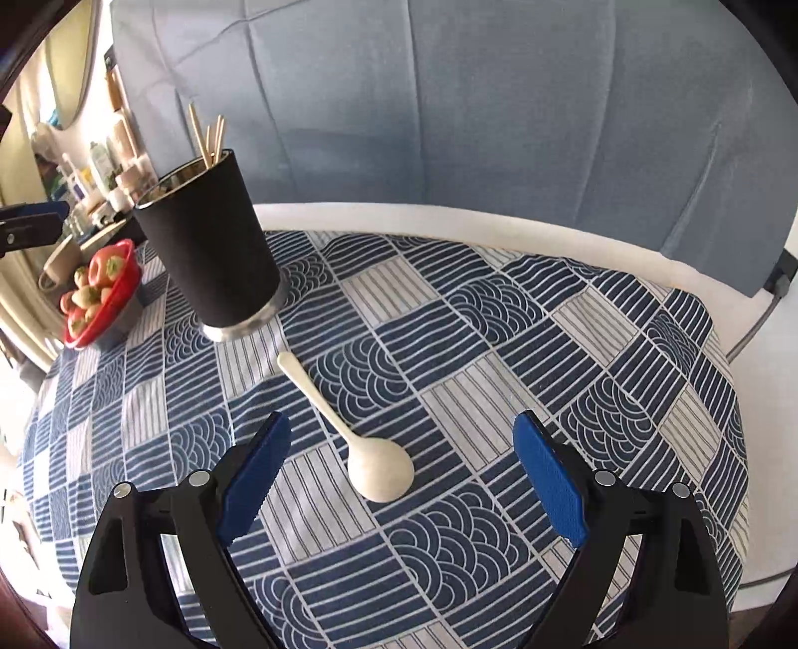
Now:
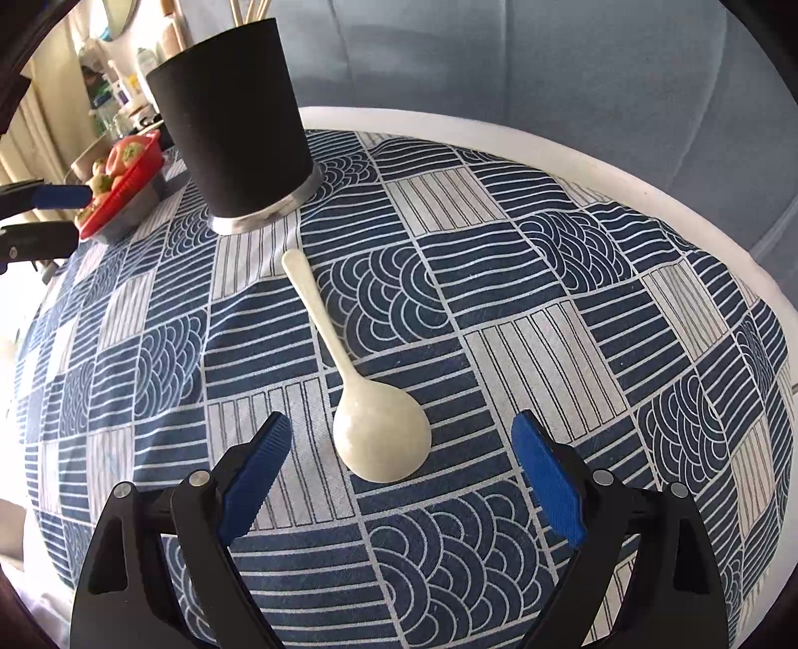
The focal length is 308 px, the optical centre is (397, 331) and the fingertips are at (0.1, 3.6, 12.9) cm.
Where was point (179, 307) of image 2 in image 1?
[199, 407]
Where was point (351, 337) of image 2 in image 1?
[344, 411]
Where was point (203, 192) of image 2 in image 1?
[189, 302]
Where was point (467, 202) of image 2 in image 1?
[406, 289]
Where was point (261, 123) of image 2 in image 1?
[238, 250]
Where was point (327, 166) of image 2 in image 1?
[289, 270]
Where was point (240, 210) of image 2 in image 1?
[229, 321]
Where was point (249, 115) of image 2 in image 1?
[228, 245]
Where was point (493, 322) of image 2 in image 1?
[439, 381]
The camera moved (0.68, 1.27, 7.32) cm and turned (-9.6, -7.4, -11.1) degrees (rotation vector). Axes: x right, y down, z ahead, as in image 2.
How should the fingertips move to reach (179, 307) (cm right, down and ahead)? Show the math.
Same point in image 1: (199, 407)
Lens distortion: significant, but it mostly cancels in the depth
Corrected for the turn = (199, 407) rotated by (9.6, 7.4, 11.1) degrees = (249, 319)
Disparity in x = 249 - 179 = 70 px
Pixels from centre = 249 - 397 = -148 px
Depth = (focal length * move right - pixels from centre * move ahead) / disparity = (308 * 0.68 - (-148) * 7.32) / 70 = (209.44 - (-1083.36)) / 70 = 1292.8 / 70 = 18.5 cm
Right of the camera ~ -16.1 cm
Down from the camera ~ -1.8 cm
From the fingertips = (right, down, depth) - fingertips = (-16.1, -1.8, 18.5) - (0.1, 3.6, 12.9) = (-16.2, -5.4, 5.6) cm
Would the fingertips close on that exact spot? no
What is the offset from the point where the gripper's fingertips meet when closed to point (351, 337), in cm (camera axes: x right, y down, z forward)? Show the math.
Same point in image 1: (344, 411)
Lens distortion: too large to triangulate
Depth ~ 16.4 cm
Right of the camera = (x - centre x) * depth / focal length = (351 - 397) * 16.4 / 308 = -2.4 cm
Down from the camera = (y - centre y) * depth / focal length = (337 - 331) * 16.4 / 308 = 0.3 cm
From the fingertips = (right, down, depth) - fingertips = (-2.4, 0.3, 16.4) - (0.1, 3.6, 12.9) = (-2.5, -3.3, 3.5) cm
Would the fingertips close on that exact spot? no
